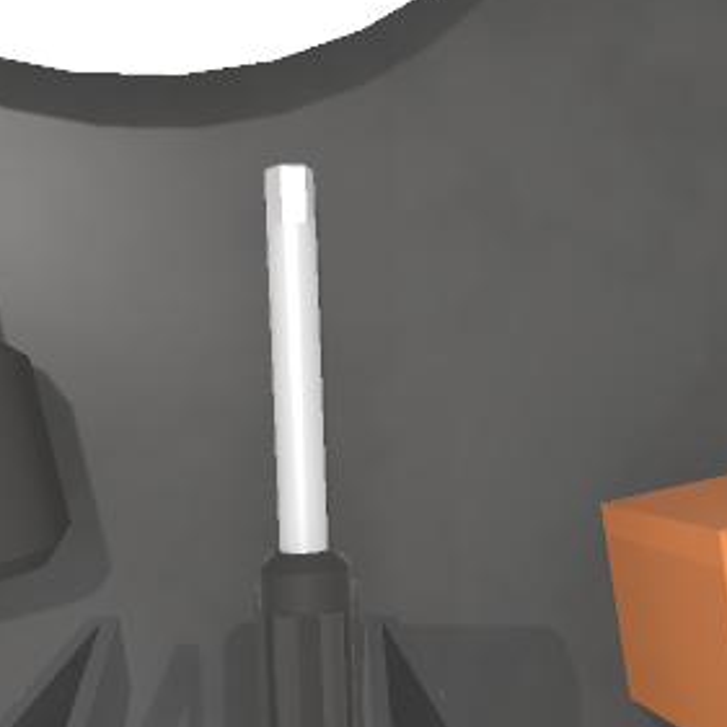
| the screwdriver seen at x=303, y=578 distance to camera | 6.1 inches |
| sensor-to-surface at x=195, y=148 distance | 6.7 inches |
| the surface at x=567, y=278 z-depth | 7.4 inches |
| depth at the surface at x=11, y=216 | 6.4 inches |
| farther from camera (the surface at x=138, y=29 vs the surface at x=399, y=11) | the surface at x=399, y=11 |
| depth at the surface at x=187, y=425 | 6.6 inches |
